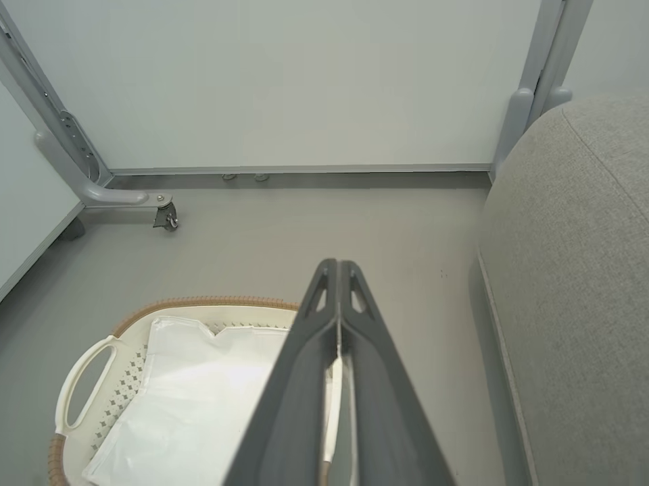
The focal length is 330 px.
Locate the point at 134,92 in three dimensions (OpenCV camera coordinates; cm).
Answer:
(-39.7, -31.4, 67.8)

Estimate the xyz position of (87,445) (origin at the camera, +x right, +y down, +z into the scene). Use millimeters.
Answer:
(-265, 227, 360)

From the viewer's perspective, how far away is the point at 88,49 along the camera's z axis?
623 mm

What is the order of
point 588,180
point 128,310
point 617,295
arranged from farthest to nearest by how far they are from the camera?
point 128,310 → point 588,180 → point 617,295

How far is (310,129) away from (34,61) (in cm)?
58.1

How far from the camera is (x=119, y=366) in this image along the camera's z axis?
41.9 cm

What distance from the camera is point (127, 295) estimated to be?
2.134 feet

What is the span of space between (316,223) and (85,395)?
1.675ft

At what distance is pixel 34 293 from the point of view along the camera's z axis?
68.1 centimetres

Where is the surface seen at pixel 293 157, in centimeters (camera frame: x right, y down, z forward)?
(-7.0, -19.4, 74.8)

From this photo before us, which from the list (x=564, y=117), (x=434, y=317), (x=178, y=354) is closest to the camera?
(x=564, y=117)

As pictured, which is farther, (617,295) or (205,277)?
(205,277)

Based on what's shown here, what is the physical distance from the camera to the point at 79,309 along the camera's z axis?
2.094 ft

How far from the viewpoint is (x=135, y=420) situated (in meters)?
0.410

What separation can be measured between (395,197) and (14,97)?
0.778 metres

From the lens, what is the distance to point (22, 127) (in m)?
0.603

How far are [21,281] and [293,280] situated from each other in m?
0.615

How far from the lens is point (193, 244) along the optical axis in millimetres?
728

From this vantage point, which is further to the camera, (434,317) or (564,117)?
(434,317)

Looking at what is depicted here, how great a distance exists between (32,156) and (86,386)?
0.454 meters

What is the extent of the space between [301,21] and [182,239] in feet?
1.642

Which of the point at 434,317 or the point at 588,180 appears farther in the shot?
the point at 434,317

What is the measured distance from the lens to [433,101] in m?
0.623
